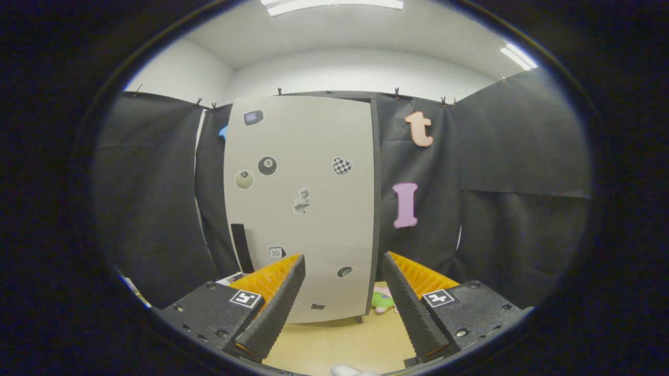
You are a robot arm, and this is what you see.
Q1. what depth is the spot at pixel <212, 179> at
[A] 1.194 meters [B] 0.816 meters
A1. [B]

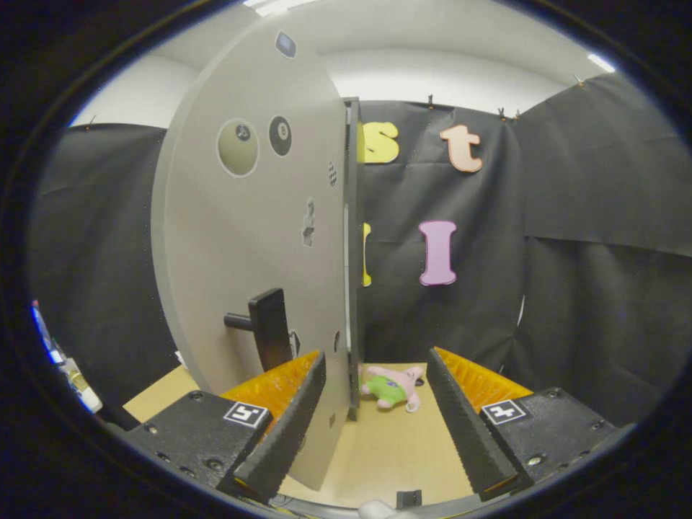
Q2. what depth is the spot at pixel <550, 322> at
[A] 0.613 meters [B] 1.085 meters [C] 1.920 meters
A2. [A]

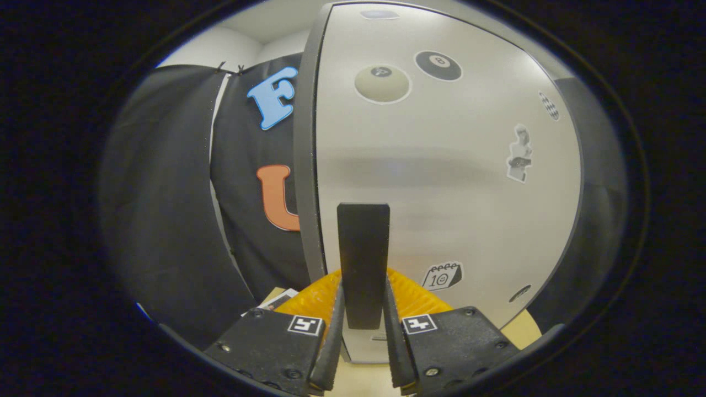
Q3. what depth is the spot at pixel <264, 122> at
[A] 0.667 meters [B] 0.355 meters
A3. [A]

